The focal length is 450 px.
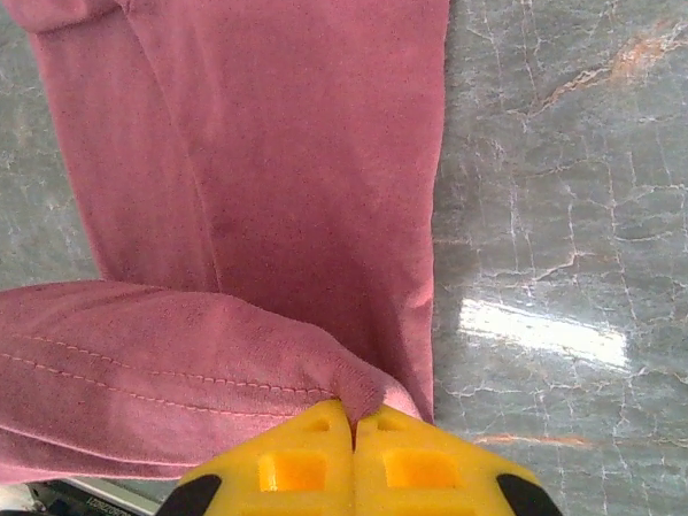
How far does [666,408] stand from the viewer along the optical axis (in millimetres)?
186

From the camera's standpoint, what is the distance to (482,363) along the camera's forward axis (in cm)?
21.1

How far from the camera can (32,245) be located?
0.300 metres

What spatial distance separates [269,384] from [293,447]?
1.70 inches

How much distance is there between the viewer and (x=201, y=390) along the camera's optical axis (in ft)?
0.378

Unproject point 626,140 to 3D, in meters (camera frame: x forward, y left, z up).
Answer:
(0.152, -0.099, 0.041)

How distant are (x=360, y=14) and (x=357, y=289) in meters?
0.111

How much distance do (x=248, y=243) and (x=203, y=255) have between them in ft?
0.106

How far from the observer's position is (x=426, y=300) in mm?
198

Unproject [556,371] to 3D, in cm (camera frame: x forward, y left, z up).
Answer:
(19.8, -9.5, -5.1)

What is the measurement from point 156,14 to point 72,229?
0.152m

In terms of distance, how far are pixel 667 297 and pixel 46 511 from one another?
1.804 ft

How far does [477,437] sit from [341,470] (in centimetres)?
18.9

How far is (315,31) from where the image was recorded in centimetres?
16.7

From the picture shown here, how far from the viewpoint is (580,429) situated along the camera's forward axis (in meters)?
0.206

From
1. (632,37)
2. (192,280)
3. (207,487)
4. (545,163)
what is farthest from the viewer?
(192,280)

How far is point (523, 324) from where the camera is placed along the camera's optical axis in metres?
0.195

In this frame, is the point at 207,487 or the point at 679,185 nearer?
the point at 207,487

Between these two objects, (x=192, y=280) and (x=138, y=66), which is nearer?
(x=138, y=66)

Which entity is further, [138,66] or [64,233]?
[64,233]

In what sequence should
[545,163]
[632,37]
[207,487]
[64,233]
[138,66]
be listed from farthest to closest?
[64,233] → [138,66] → [545,163] → [632,37] → [207,487]

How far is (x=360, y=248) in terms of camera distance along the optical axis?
196 mm

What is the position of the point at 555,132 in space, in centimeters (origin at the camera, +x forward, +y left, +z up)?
(16.0, -7.7, 4.5)
